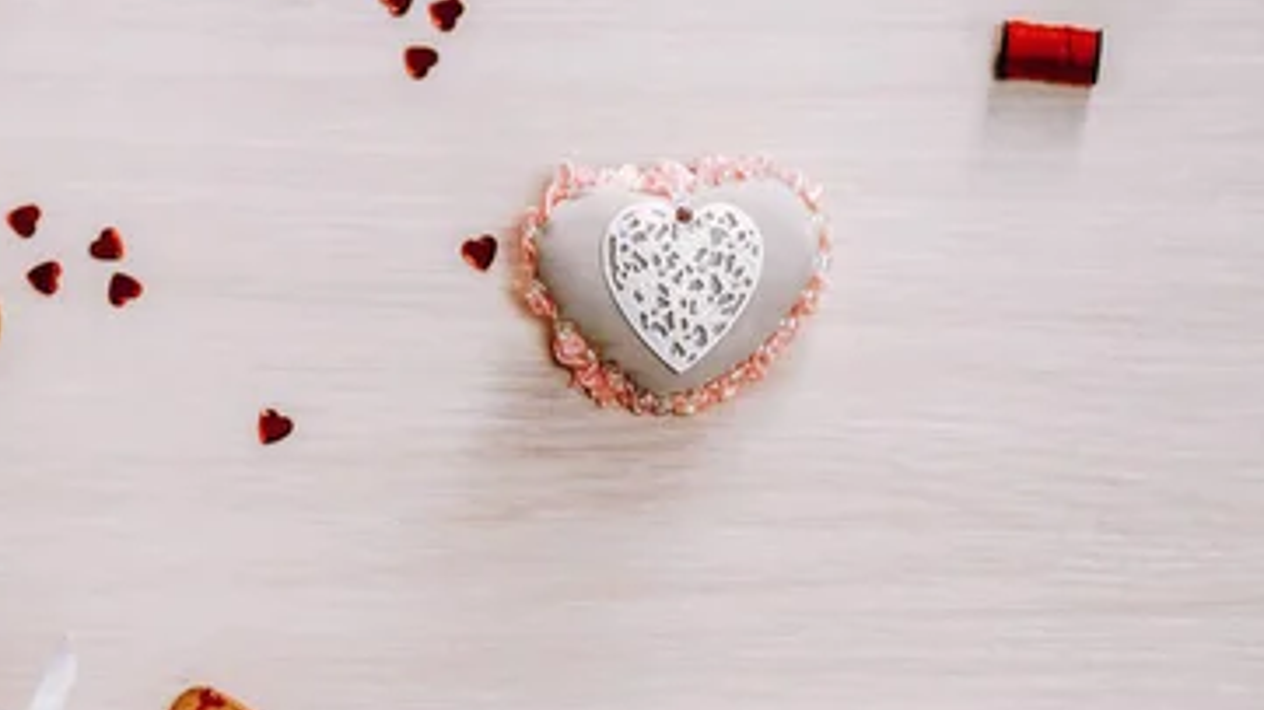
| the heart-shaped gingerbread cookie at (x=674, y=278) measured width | 9.4 cm. |
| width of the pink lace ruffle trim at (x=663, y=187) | 9.2 cm. |
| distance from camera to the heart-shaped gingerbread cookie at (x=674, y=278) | 96.8 cm. |
